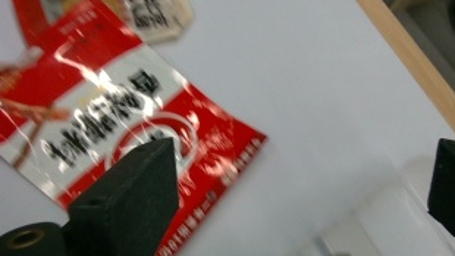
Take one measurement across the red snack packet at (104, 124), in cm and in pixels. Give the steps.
True size ~ 15.5 cm
Edge pixels: (47, 195), (159, 57)
Size in pixels = sqrt((159 - 47)**2 + (195 - 57)**2) = 178 px
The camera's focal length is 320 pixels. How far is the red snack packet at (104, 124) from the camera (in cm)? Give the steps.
Depth = focal length * true size / size in pixels = 320 * 15.5 / 178 = 27.9 cm
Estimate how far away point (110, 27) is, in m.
0.303
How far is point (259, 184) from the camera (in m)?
0.307
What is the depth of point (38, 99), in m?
0.257
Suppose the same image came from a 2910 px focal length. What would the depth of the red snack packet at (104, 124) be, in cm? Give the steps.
Depth = focal length * true size / size in pixels = 2910 * 15.5 / 178 = 253.4 cm
